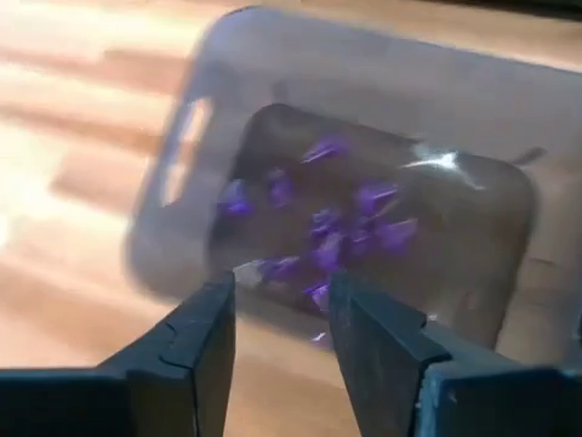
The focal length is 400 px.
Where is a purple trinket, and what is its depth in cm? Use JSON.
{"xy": [332, 145], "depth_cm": 24.8}
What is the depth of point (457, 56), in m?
0.242
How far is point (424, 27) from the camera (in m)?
0.248
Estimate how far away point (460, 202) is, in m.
0.229
